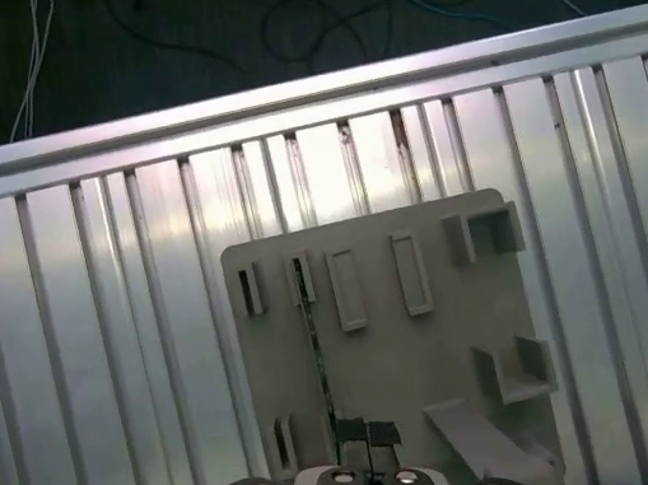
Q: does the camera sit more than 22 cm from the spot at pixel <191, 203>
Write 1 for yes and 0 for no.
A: 1
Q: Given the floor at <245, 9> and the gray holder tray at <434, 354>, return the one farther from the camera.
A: The floor
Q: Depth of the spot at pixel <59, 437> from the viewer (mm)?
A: 355 mm
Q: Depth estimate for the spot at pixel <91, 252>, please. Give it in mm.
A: 364 mm
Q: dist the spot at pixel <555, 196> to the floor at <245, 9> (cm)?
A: 104.4 cm
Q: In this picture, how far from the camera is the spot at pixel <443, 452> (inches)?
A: 14.0 in
